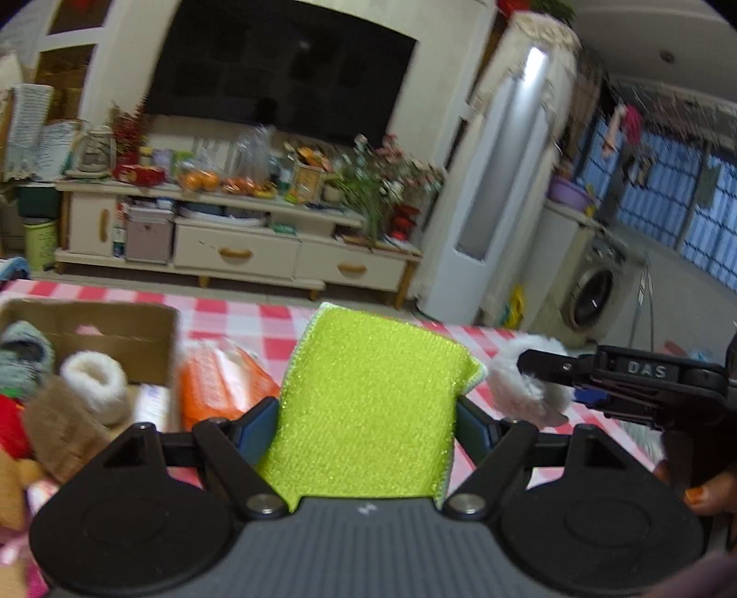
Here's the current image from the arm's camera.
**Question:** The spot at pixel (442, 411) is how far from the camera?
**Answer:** Approx. 4.9 in.

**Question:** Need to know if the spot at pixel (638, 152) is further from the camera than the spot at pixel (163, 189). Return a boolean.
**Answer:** True

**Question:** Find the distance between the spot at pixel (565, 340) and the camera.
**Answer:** Approx. 75.0 in.

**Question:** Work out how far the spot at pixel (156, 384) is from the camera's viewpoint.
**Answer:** Approx. 12.4 in.

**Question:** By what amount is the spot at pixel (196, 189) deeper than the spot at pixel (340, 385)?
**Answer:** Approx. 38.8 in.

